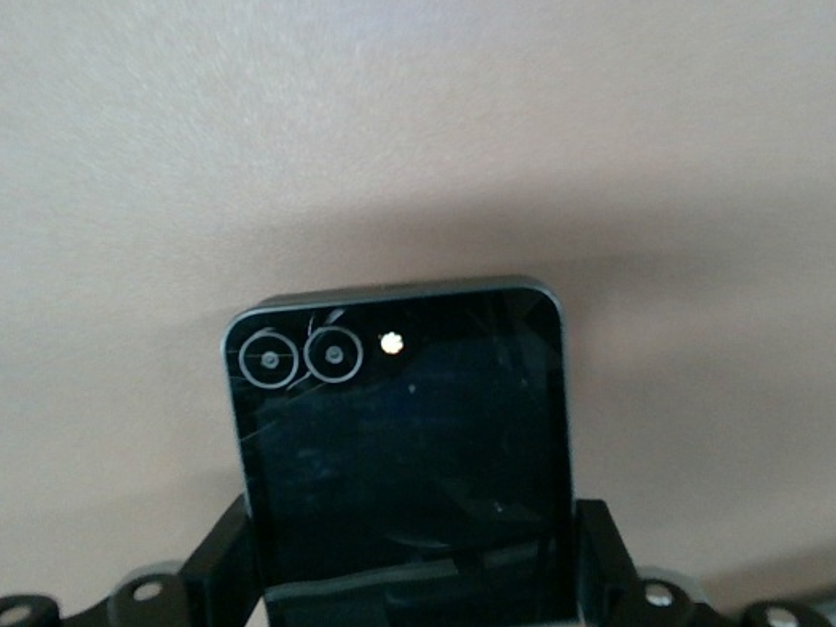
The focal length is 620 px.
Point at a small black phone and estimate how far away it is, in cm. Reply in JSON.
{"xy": [402, 410], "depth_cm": 13.8}
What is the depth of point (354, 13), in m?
0.152
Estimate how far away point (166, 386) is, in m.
0.170
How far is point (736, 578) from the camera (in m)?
0.196
